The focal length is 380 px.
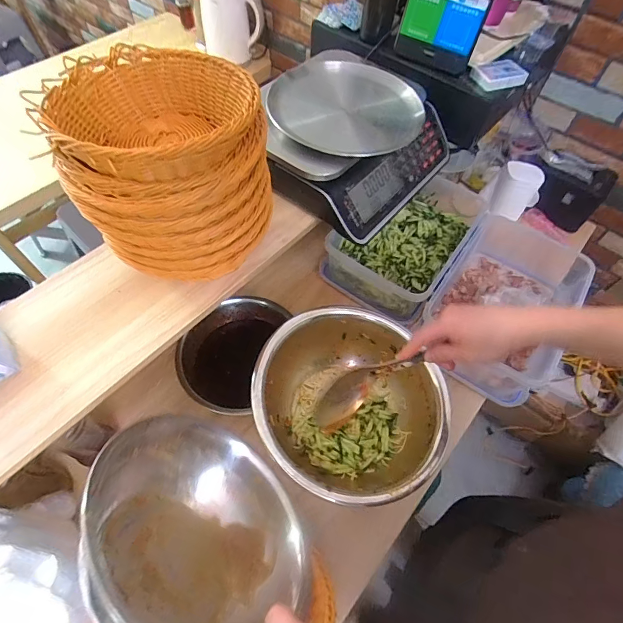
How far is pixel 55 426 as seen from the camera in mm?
433

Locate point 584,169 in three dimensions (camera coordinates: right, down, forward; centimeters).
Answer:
(63.2, -32.8, 88.9)

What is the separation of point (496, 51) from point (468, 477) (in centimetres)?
122.7

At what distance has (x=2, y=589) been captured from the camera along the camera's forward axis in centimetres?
41.2

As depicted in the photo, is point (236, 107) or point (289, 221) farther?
point (289, 221)

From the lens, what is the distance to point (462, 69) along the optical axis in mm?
678

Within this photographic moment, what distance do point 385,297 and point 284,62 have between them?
0.95 m

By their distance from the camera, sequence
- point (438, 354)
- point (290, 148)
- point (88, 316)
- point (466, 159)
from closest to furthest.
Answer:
point (438, 354) → point (88, 316) → point (290, 148) → point (466, 159)

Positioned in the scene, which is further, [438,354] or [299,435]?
[299,435]

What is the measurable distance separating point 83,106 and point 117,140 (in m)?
0.04

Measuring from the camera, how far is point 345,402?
501 millimetres

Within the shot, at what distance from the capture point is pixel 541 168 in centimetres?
90.9

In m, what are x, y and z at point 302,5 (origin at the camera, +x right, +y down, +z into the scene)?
(-0.024, -0.871, 1.095)

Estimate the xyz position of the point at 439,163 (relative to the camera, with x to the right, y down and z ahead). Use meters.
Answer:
(0.233, -0.268, 0.696)

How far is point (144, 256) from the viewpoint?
0.44m

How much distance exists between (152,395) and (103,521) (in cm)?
36.2

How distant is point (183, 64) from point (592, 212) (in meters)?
0.98

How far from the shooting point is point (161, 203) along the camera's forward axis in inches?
14.73

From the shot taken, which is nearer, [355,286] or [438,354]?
[438,354]

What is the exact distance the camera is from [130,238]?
1.361ft

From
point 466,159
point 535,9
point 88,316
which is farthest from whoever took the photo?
point 466,159

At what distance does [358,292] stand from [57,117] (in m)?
0.59

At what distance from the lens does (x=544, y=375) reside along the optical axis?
2.109 ft
